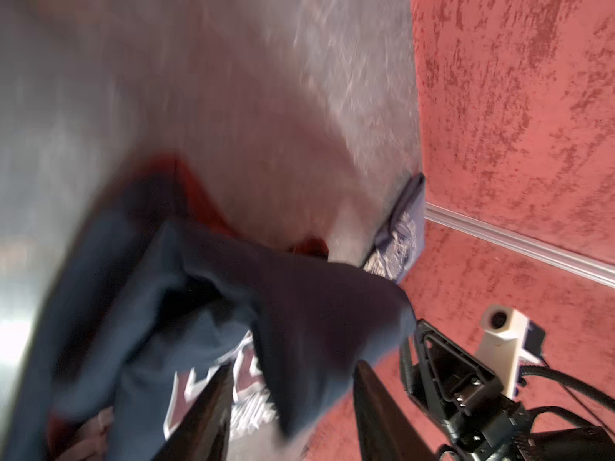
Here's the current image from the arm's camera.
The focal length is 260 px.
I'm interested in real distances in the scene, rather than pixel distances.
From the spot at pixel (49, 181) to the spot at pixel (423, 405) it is 0.347 meters.
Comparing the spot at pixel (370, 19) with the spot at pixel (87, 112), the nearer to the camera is the spot at pixel (87, 112).
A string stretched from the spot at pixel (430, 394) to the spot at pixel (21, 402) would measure 0.307 meters.
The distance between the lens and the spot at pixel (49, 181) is 0.108 meters.
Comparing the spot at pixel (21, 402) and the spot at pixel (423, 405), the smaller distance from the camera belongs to the spot at pixel (21, 402).
